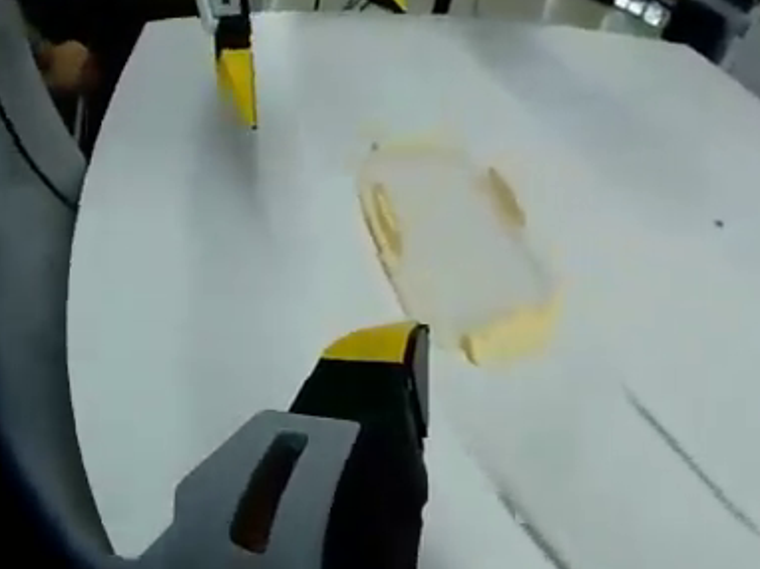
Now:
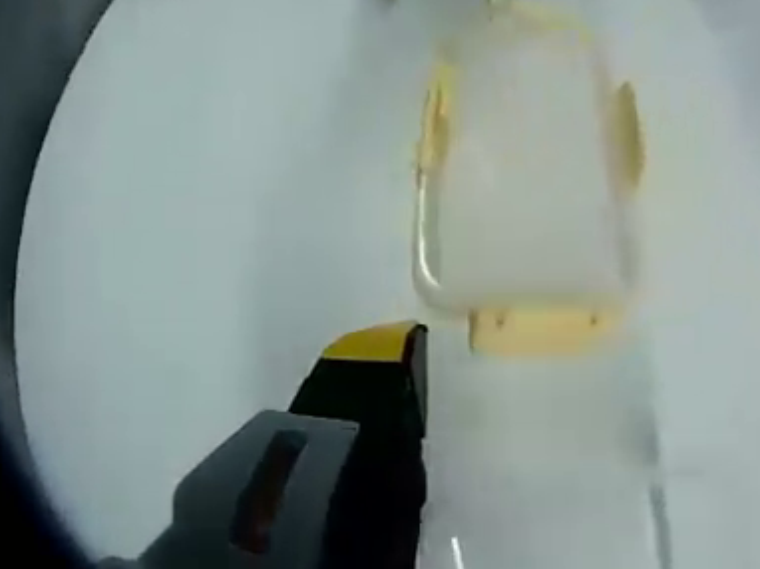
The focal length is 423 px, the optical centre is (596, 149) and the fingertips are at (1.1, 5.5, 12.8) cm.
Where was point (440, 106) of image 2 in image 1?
[382, 220]
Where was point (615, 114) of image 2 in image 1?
[493, 189]
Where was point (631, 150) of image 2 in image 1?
[512, 207]
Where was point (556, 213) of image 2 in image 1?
[482, 265]
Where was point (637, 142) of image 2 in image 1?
[514, 201]
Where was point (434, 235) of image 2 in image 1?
[409, 305]
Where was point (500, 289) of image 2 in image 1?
[465, 325]
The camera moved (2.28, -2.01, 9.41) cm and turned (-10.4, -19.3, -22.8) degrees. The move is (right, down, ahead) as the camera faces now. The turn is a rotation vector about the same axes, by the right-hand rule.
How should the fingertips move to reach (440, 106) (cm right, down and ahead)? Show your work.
In image 1: (382, 220)
Lens distortion: too large to triangulate
Estimated depth ≈ 18.5 cm
Right of the camera ≈ -7.2 cm
Down from the camera ≈ -2.0 cm
Offset = (right, down, depth) - fingertips = (-7.2, -2.0, 18.5) - (1.1, 5.5, 12.8) = (-8.3, -7.5, 5.7) cm
Between the fingers? no
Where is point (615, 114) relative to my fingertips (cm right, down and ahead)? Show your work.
In image 1: (493, 189)
Lens distortion: too large to triangulate
Estimated depth ≈ 23.0 cm
Right of the camera = (x - centre x) · depth / focal length = (615 - 596) · 23.0 / 423 = 1.0 cm
Down from the camera = (y - centre y) · depth / focal length = (114 - 149) · 23.0 / 423 = -1.9 cm
Offset = (right, down, depth) - fingertips = (1.0, -1.9, 23.0) - (1.1, 5.5, 12.8) = (-0.1, -7.4, 10.2) cm
Between the fingers? no
